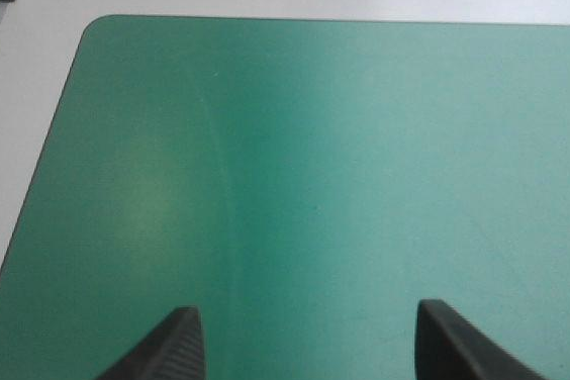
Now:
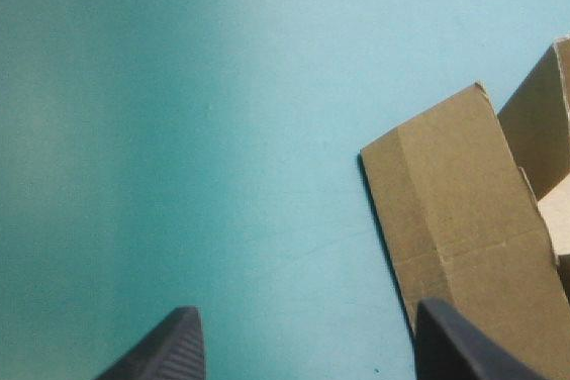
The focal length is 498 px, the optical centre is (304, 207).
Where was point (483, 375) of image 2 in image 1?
on the gripper
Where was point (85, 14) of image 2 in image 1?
[224, 132]
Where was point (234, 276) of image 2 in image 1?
[328, 352]
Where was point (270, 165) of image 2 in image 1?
[362, 257]
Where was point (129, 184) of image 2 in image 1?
[248, 267]
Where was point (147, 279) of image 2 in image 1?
[257, 348]
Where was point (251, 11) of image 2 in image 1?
[352, 130]
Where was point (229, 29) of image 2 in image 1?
[334, 145]
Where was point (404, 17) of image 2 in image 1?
[484, 136]
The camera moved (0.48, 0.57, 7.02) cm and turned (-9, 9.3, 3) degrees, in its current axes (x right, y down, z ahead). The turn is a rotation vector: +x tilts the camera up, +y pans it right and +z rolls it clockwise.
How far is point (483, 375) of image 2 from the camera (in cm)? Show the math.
Same point in image 1: it moves with the camera, so can't triangulate
Estimated depth ≈ 8.3 cm
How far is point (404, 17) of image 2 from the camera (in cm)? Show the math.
Same point in image 1: (484, 136)
Lens distortion: small
With the camera's turn undone = (484, 136) rotated by (9, -9.3, -3) degrees = (396, 51)
Shift in y = 51 - 17 = 34 px
Pixels from centre = 51 - 207 = -156 px
Depth = (focal length × move down - pixels from centre × move ahead) / shift = (498 × 0.57 - (-156) × 7.02) / 34 = (283.86 - (-1095.12)) / 34 = 1378.98 / 34 = 40.6 cm
